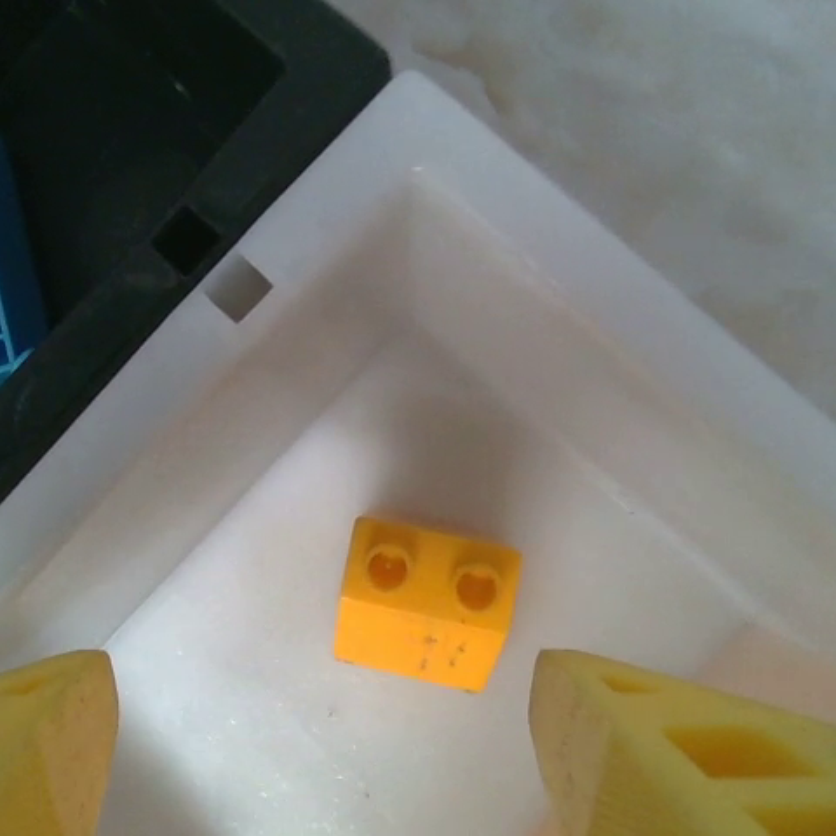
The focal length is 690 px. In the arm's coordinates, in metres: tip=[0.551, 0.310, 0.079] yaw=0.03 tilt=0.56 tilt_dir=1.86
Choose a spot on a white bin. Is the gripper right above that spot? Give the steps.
White bin: at (457, 357)
Spot straight below the gripper: (357, 623)
Gap right in the image ≈ 0.022 m
Gap up in the image ≈ 0.056 m
Image right, in the arm's axes = (cos(yaw), sin(yaw)) = (cos(0.03), sin(0.03)) = (1.000, 0.030)
Image up, in the arm's axes = (-sin(yaw), cos(yaw)) = (-0.030, 1.000)
Move = gap right × image right + gap up × image up = 0.022 × (1.000, 0.030) + 0.056 × (-0.030, 1.000) = (0.020, 0.057) m
New position = tip + move = (0.551, 0.310) + (0.020, 0.057) = (0.571, 0.367) m
Distance to move = √(0.020² + 0.057²) = 0.060 m
Lined up (within 0.02 m)? 0.060 ≥ 0.02, so no
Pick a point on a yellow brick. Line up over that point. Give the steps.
Yellow brick: at (427, 600)
Spot straight below the gripper: (357, 623)
Gap right in the image ≈ 0.014 m
Gap up in the image ≈ 0.006 m
Image right, in the arm's axes = (cos(yaw), sin(yaw)) = (cos(0.03), sin(0.03)) = (1.000, 0.030)
Image up, in the arm's axes = (-sin(yaw), cos(yaw)) = (-0.030, 1.000)
Move = gap right × image right + gap up × image up = 0.014 × (1.000, 0.030) + 0.006 × (-0.030, 1.000) = (0.014, 0.006) m
New position = tip + move = (0.551, 0.310) + (0.014, 0.006) = (0.565, 0.316) m
Distance to move = √(0.014² + 0.006²) = 0.015 m
Lined up to begin with (within 0.02 m)? 0.015 < 0.02, so yes
